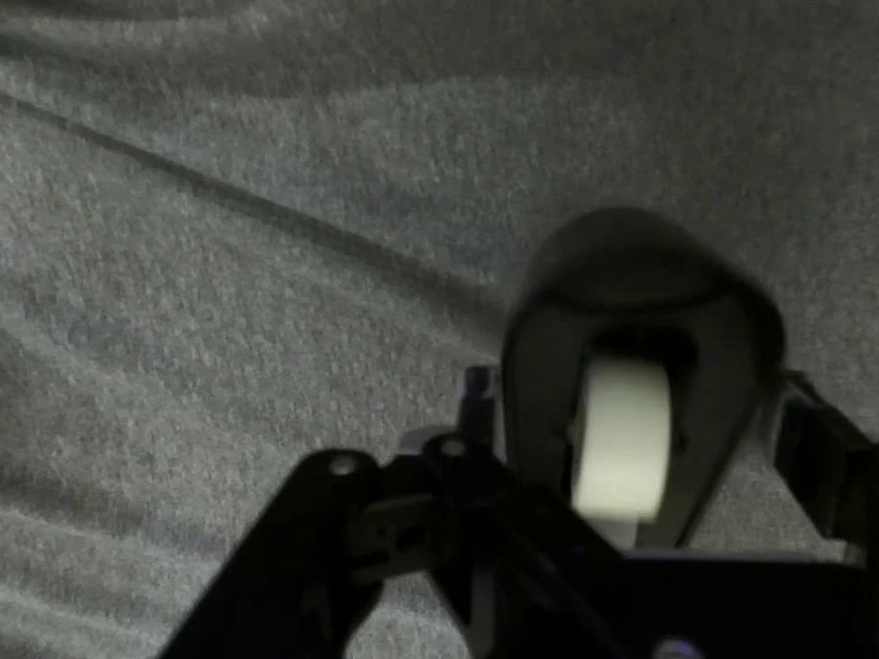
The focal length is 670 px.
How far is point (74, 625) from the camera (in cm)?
30.2
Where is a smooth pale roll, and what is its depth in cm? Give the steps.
Pixel: (623, 410)
Endpoints: (619, 519), (625, 357)
Size in pixels = √((625 − 619)² + (519 − 357)²) = 162 px
True size ≈ 3.8 cm
Distance from the camera = focal length × true size ÷ size in pixels = 670 × 3.8 ÷ 162 = 15.7 cm
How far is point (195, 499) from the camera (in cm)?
27.4
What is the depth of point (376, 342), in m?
0.245
